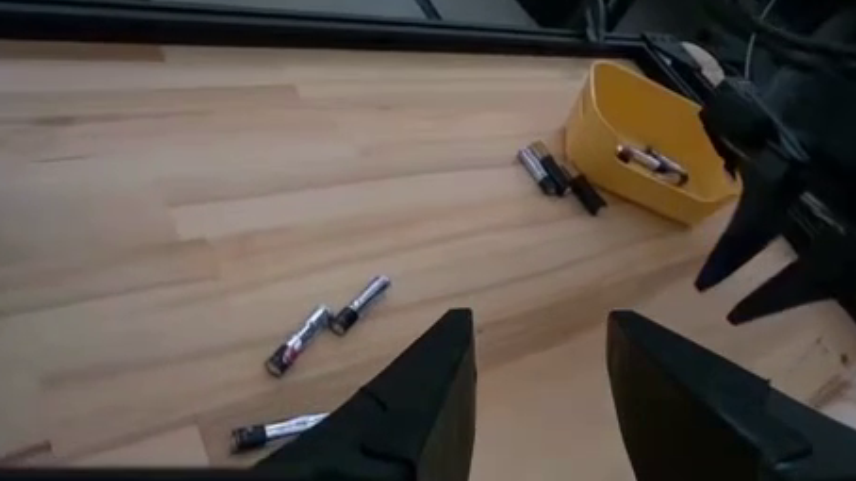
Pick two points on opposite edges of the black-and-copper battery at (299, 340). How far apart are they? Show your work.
Physical size: about 4.3 cm
Edges: (269, 371), (329, 311)
Size in pixels = sqrt((329 - 269)^2 + (371 - 311)^2) = 85 px
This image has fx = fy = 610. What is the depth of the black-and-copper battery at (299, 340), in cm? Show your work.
Depth = focal length * physical size / size in pixels = 610 * 4.3 / 85 = 30.9 cm
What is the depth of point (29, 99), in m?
0.33
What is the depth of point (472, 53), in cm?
55.1
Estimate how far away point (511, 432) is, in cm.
32.7
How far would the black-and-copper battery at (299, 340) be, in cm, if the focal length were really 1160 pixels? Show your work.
Depth = focal length * physical size / size in pixels = 1160 * 4.3 / 85 = 58.7 cm
